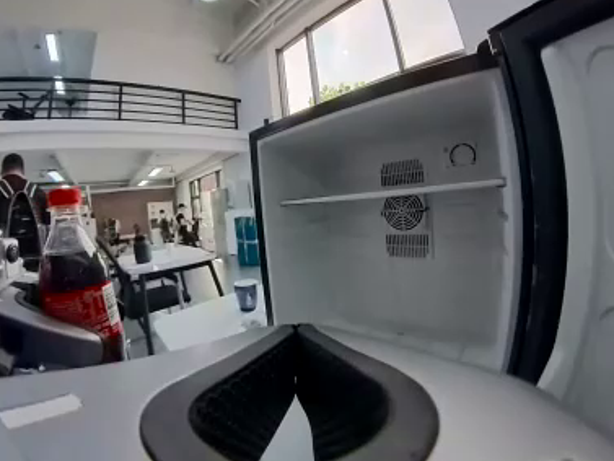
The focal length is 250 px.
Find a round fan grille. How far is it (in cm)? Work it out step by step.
Pixel: (403, 212)
Opposite edges: (383, 213), (424, 213)
Apparent span = 424 - 383 = 41 px
Physical span: about 8.2 cm
Depth = focal length * physical span / apparent span = 250 * 8.2 / 41 = 50.0 cm
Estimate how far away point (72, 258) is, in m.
0.148
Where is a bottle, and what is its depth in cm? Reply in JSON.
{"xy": [77, 294], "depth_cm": 14.3}
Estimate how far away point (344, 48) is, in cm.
376.0
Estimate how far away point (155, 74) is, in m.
4.138
